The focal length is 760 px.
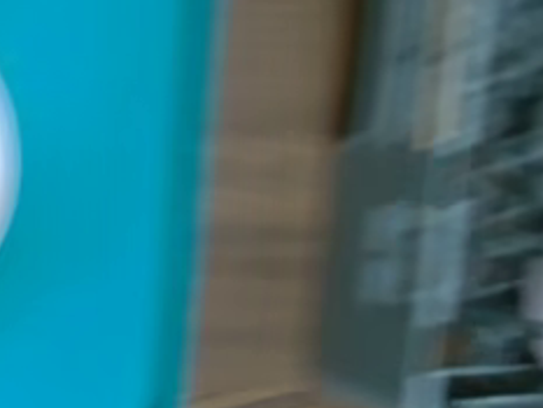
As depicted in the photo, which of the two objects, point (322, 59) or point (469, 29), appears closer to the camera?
point (469, 29)

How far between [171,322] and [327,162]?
0.494ft

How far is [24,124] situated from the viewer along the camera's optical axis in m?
0.411

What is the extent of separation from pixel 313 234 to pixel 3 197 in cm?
20.7

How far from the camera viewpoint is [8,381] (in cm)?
41.3

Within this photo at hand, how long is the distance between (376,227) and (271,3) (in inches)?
6.08

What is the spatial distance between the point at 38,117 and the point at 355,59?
21.3 cm

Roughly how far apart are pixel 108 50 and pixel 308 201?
16.5 centimetres

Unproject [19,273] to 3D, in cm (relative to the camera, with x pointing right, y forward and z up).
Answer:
(-14.2, 41.4, -3.9)

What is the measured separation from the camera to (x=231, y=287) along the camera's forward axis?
48.5 cm

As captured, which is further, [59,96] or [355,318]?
[355,318]

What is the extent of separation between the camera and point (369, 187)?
0.483 meters

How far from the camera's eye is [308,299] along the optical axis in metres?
0.515

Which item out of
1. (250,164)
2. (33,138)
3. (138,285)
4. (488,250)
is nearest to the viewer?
(33,138)

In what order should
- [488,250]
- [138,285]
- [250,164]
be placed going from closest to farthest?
[138,285] → [250,164] → [488,250]

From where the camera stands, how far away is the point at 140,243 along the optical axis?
1.478ft

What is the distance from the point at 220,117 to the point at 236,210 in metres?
0.059

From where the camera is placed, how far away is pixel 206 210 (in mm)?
473

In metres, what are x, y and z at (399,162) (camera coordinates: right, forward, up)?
(0.074, 0.463, 0.024)

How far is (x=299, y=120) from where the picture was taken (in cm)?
50.3

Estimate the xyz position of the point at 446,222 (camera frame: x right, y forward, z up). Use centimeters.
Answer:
(9.6, 43.8, -1.1)

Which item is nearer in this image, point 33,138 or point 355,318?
point 33,138

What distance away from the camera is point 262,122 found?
489 millimetres
